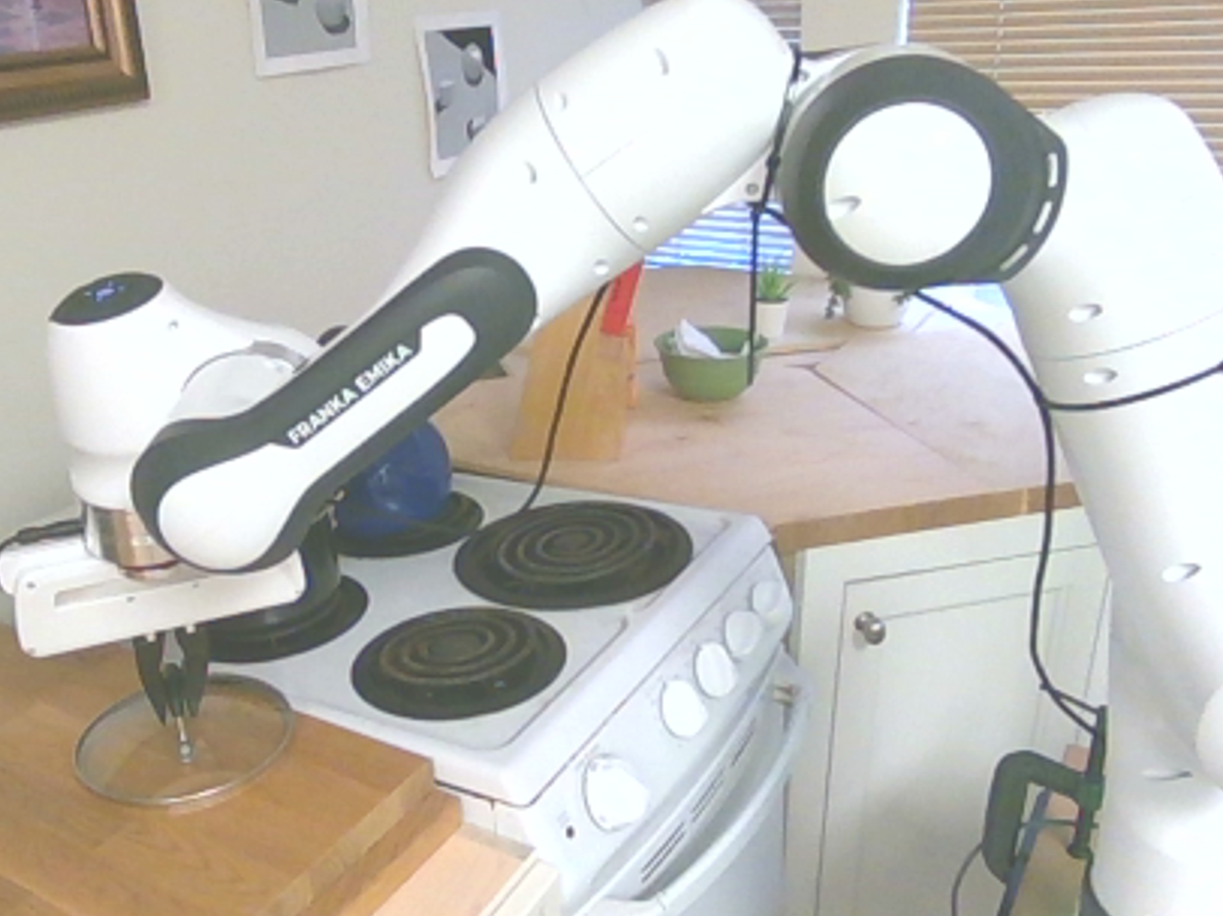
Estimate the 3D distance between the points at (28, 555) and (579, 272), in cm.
41.5
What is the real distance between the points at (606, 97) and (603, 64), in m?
0.019
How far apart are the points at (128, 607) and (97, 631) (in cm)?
2.7
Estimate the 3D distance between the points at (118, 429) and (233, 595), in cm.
17.4
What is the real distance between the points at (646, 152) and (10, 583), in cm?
49.3
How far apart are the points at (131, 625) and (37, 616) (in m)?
0.063
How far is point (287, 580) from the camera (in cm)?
85.6
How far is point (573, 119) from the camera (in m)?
0.596
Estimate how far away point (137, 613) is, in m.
0.830
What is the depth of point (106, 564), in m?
0.800
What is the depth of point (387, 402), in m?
0.627
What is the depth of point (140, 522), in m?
0.761
